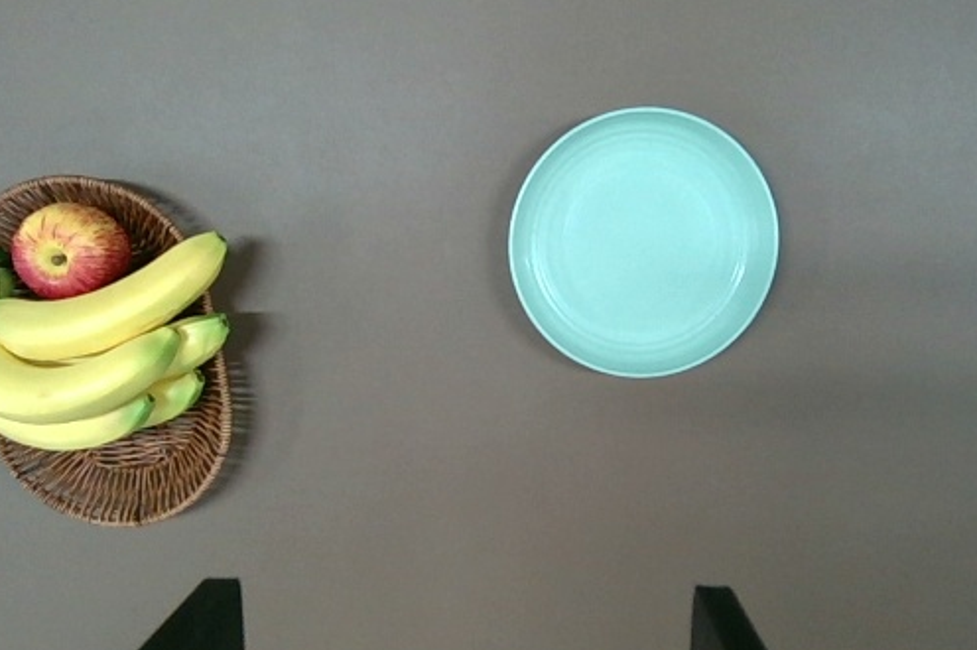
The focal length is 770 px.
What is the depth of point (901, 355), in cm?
59.7
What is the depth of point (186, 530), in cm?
65.0
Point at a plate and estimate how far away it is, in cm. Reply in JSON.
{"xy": [643, 223], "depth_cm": 58.1}
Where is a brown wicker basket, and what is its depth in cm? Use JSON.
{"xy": [130, 481], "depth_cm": 62.5}
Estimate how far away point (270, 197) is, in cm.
59.1
